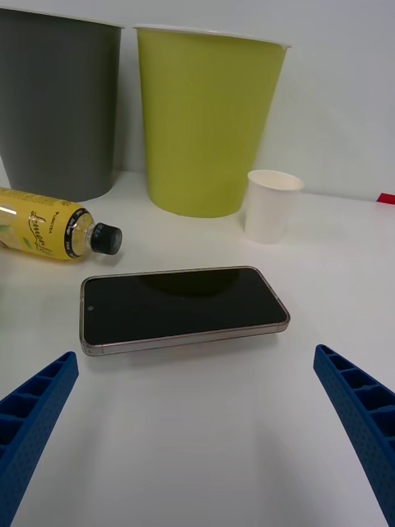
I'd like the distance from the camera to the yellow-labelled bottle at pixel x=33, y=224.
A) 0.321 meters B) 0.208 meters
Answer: A
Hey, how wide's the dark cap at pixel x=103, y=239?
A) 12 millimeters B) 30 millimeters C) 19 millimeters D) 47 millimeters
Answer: B
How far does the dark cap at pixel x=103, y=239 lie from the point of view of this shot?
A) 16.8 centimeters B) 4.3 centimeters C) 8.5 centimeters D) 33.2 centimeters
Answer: D
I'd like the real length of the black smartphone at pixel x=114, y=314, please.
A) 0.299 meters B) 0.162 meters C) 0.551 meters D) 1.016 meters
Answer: B
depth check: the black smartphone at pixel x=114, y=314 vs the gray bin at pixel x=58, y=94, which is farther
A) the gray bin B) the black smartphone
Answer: A
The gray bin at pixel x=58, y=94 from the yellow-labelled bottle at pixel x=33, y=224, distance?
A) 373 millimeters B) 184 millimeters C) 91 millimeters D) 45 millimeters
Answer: B
